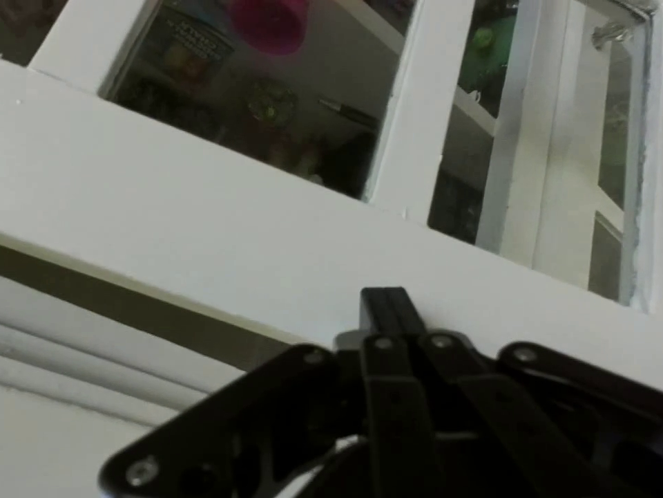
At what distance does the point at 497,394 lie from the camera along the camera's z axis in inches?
3.96

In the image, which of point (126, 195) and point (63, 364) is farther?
point (63, 364)

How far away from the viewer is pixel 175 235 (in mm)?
160

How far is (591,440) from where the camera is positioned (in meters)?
0.11

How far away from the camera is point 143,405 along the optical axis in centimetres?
21.7

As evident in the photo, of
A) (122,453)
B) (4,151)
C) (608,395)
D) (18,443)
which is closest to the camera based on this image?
(122,453)

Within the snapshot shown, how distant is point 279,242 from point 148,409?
0.11 metres

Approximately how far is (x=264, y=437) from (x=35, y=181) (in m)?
0.11

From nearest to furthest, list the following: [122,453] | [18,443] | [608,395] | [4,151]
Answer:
[122,453] < [608,395] < [4,151] < [18,443]

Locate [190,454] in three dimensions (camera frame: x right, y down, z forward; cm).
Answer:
(-2.5, 3.6, 8.7)

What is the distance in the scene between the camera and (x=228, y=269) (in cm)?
16.2

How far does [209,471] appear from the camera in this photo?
8.5 cm

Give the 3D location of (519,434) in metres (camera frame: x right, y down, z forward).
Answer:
(0.032, 0.032, 0.089)

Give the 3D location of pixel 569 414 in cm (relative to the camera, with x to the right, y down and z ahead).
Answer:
(5.2, 3.7, 11.6)

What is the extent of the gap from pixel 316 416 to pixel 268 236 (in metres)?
0.07

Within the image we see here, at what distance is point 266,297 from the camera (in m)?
0.16

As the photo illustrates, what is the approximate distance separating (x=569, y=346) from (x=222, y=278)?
0.13 m

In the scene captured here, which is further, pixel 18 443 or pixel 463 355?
pixel 18 443

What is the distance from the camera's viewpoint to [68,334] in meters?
0.22

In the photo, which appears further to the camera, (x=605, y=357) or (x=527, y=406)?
(x=605, y=357)

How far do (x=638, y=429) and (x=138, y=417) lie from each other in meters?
0.18

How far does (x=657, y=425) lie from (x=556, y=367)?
22mm

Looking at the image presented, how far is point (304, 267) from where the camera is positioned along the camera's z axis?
0.17m
